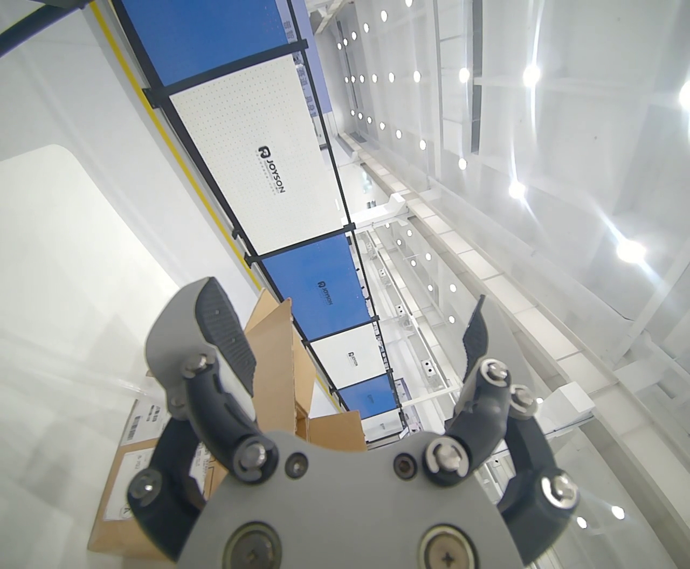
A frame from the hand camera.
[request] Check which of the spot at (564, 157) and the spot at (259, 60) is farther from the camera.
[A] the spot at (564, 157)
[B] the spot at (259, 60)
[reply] [A]
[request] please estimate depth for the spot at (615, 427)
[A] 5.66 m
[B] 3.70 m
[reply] [A]
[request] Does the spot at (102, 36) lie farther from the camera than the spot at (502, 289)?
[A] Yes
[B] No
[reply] [B]
